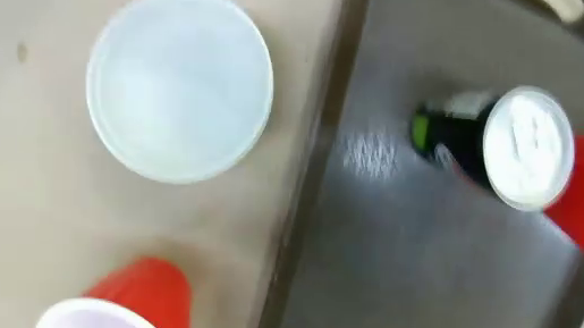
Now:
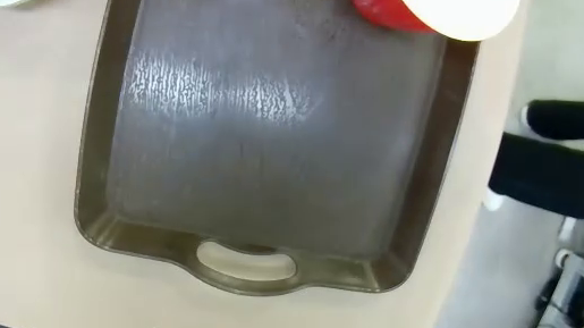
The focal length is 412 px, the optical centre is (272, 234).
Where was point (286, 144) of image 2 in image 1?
[446, 322]
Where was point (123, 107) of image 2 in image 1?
[297, 284]
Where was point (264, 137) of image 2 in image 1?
[429, 317]
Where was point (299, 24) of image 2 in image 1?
[478, 212]
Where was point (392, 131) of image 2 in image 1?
[536, 306]
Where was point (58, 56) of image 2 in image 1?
[225, 222]
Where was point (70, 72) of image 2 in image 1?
[240, 241]
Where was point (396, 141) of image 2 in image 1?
[536, 314]
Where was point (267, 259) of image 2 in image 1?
out of view
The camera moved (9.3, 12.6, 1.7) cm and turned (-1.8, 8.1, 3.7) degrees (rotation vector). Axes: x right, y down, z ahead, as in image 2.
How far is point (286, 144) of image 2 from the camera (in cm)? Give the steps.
In image 1: (446, 322)
Lens distortion: too large to triangulate
Estimated depth ≈ 32.2 cm
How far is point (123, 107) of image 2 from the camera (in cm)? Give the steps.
In image 1: (297, 284)
Lens distortion: too large to triangulate
Estimated depth ≈ 29.5 cm
